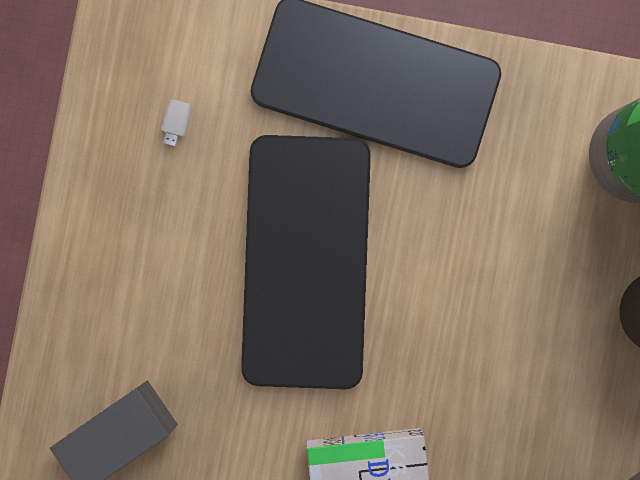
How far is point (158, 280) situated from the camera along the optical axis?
667mm

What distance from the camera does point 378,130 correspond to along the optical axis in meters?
0.66

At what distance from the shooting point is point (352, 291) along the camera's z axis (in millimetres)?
659

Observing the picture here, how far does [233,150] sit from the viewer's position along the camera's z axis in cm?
66.8

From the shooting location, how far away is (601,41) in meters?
1.53

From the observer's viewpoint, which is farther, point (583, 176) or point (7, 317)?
point (7, 317)

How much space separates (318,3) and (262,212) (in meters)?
0.13

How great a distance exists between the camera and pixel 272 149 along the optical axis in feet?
2.17

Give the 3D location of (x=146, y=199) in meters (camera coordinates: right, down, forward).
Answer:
(-0.106, -0.025, 0.668)

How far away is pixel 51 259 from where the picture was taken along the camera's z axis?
668 mm

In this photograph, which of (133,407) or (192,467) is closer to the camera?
(133,407)

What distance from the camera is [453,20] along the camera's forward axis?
153.3cm

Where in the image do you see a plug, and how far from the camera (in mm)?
[175, 121], 662 mm

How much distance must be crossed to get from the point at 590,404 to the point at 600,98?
18.6 centimetres

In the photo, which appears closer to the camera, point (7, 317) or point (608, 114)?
point (608, 114)

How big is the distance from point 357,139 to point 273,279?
0.323 feet

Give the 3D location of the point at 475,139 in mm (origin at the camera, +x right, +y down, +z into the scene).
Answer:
(94, -60, 660)

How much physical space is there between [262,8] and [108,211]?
0.15m
